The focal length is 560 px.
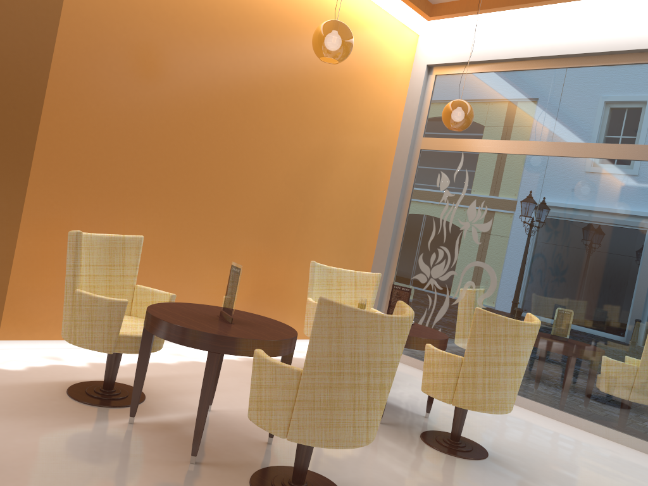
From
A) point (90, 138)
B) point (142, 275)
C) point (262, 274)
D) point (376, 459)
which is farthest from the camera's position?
point (262, 274)

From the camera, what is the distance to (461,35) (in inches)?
252

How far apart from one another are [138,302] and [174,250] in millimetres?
997

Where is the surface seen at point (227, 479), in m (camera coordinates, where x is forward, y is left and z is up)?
(2.77, 0.48, -1.17)

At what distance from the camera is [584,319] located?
5218 mm

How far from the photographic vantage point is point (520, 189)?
579 centimetres

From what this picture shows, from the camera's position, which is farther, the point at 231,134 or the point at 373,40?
the point at 373,40

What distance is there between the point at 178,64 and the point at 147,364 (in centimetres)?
256

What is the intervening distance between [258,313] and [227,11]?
2.83m

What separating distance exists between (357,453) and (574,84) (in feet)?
13.8

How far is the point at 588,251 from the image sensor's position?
5266 millimetres

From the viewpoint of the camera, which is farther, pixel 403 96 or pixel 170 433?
pixel 403 96

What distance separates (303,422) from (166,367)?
2.30 m

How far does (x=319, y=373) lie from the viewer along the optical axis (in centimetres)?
244

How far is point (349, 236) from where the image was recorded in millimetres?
6462

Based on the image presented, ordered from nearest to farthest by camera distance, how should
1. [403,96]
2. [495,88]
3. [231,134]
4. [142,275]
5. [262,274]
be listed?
[142,275] < [231,134] < [262,274] < [495,88] < [403,96]

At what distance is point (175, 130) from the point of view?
466 centimetres

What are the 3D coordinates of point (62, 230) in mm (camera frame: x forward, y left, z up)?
(4124, 1923, 91)

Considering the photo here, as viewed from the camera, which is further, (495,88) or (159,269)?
(495,88)

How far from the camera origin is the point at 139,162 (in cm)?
447

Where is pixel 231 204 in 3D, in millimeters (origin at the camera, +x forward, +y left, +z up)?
(5187, 857, 360)

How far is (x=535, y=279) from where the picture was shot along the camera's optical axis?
5577 mm

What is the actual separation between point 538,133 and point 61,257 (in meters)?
4.60
